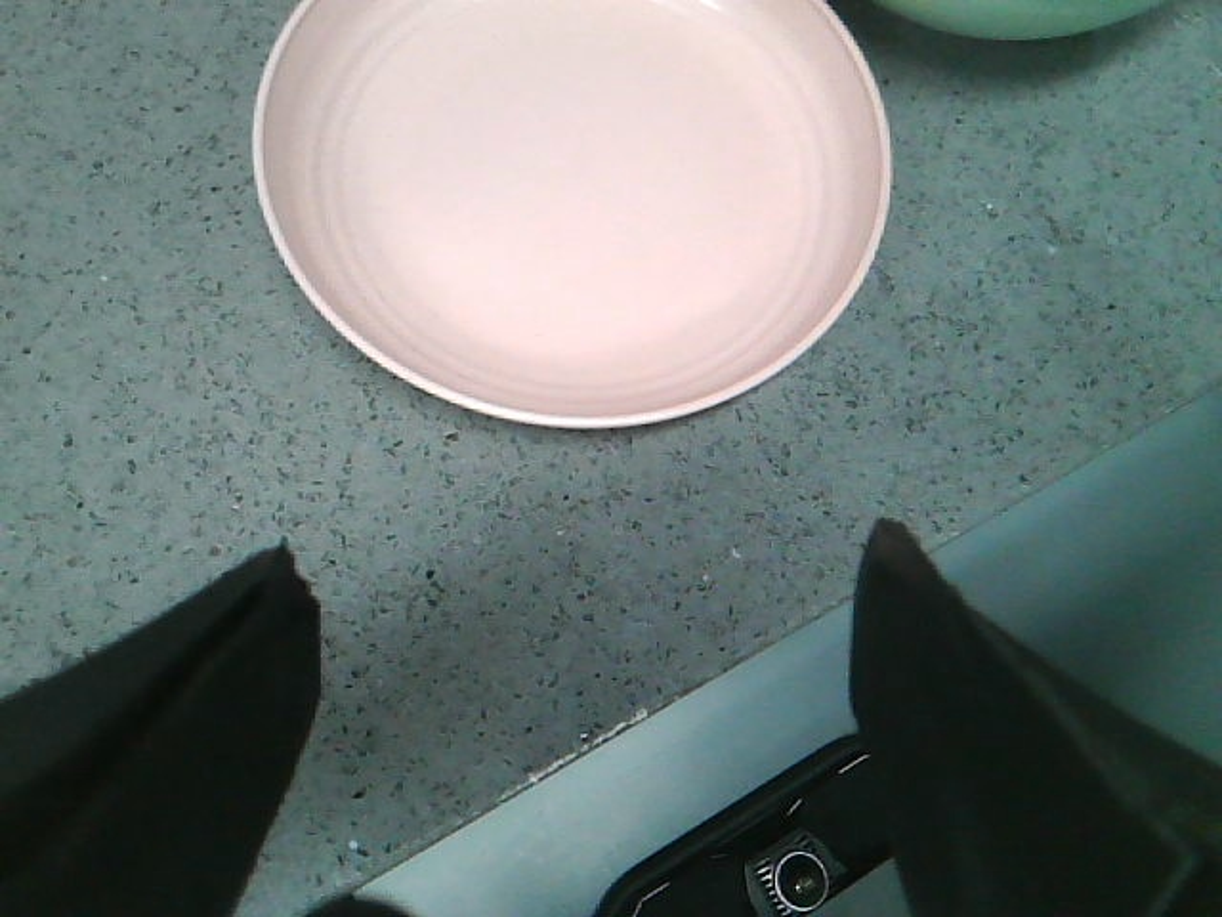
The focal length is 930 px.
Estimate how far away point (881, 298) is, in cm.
31.3
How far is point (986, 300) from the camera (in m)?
0.315
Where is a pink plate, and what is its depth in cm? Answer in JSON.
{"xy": [575, 211], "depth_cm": 31.2}
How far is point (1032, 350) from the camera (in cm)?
31.0
